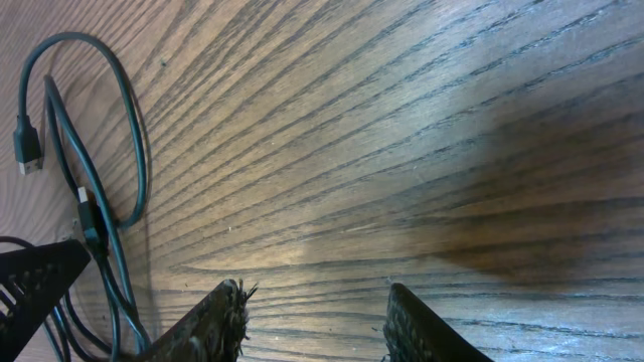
The Euclidean distance from the gripper fingertips to the plug near x=25, y=134 is 25 cm.
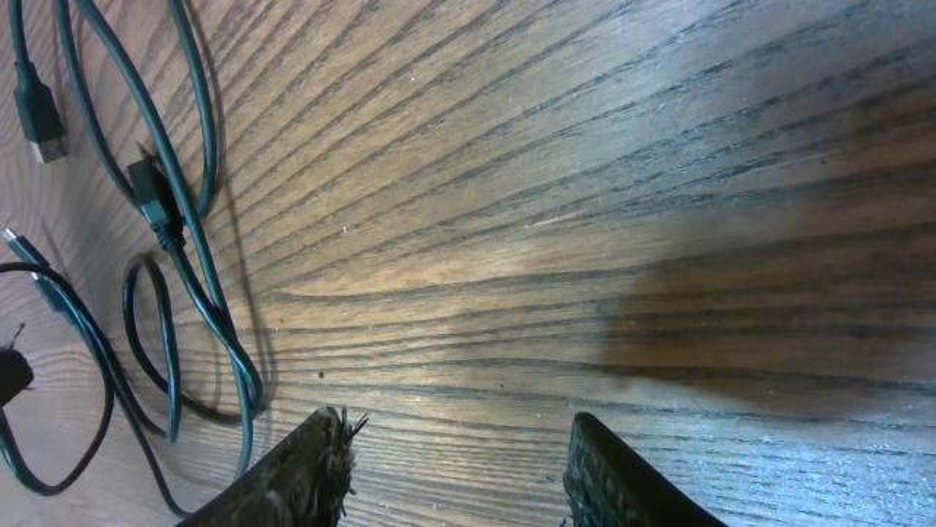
The Euclidean distance from the gripper fingertips to the plug near x=40, y=122 is 26 cm.
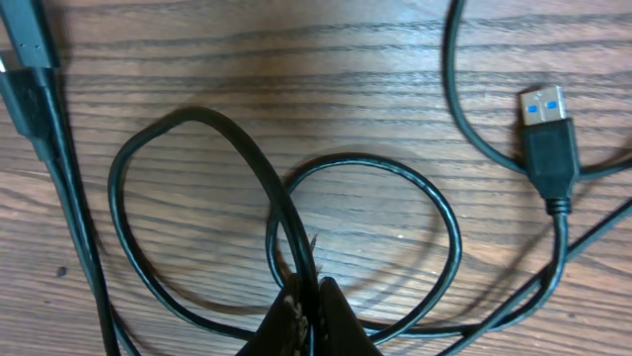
The Euclidean distance from the gripper fingertips to the USB plug near x=549, y=146 is 10 cm.
